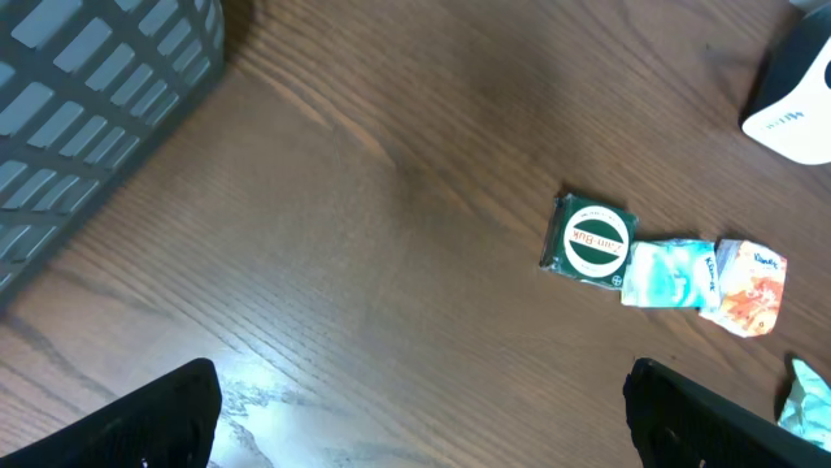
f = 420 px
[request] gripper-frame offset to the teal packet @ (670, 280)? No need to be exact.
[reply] Right by 20 centimetres, down by 11 centimetres, forward by 21 centimetres.
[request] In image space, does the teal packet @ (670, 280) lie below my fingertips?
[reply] No.
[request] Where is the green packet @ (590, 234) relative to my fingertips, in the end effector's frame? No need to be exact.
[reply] Right by 13 centimetres, down by 7 centimetres, forward by 23 centimetres.
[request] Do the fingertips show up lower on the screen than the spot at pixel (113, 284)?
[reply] Yes.
